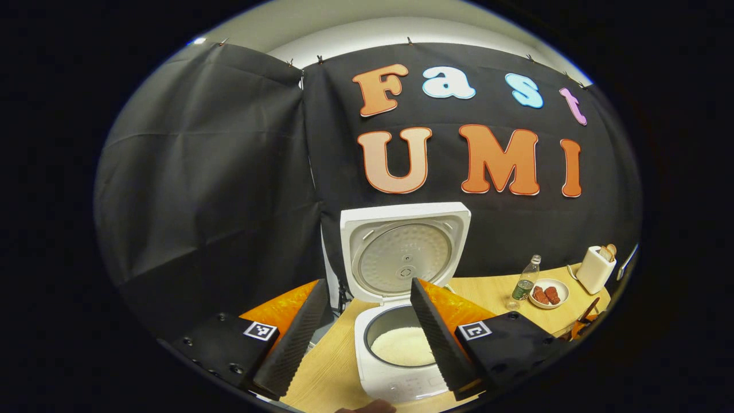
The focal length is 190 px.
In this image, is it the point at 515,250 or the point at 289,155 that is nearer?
the point at 515,250

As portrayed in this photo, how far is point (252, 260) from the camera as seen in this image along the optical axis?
56.0 cm

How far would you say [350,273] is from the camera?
1.071 ft

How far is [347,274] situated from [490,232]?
60.4 centimetres

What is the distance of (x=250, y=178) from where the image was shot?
0.57m

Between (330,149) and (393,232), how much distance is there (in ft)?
2.49

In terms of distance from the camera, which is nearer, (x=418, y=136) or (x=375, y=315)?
(x=375, y=315)

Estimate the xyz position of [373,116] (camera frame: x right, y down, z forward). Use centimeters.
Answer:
(1.5, -48.3, 74.7)

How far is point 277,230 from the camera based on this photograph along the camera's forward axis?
0.71 metres

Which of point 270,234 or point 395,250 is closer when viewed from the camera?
point 395,250

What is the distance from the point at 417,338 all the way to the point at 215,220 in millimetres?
678

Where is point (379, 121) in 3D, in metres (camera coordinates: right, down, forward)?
(0.043, -0.448, 0.738)

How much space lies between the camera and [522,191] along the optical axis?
1.726 feet

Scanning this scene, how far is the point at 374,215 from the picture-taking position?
283 mm

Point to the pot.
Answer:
(404, 346)

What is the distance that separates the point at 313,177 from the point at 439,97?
0.78m

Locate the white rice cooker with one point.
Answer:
[401, 378]

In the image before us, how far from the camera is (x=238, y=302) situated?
451 mm

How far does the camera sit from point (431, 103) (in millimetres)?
612
